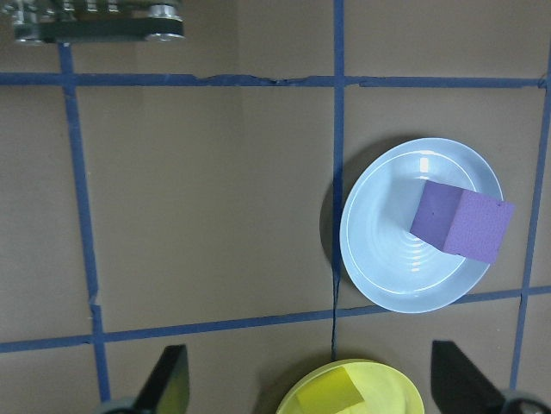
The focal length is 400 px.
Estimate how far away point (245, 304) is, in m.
0.410
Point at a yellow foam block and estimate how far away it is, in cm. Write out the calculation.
Position in the image: (331, 392)
Edges: (299, 390), (357, 390)
Span in pixels = 357 - 299 = 58 px
Real span: about 6.3 cm
Depth = focal length * real span / span in pixels = 400 * 6.3 / 58 = 43.4 cm
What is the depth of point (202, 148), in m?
0.369
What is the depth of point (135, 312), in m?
0.390
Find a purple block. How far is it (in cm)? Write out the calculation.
Position in the image: (463, 222)
Edges: (451, 253), (471, 191)
Span in pixels = sqrt((471 - 451)^2 + (253 - 191)^2) = 65 px
Real span: about 5.9 cm
Depth = focal length * real span / span in pixels = 400 * 5.9 / 65 = 36.3 cm
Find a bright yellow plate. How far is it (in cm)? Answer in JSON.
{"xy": [389, 392], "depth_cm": 46.3}
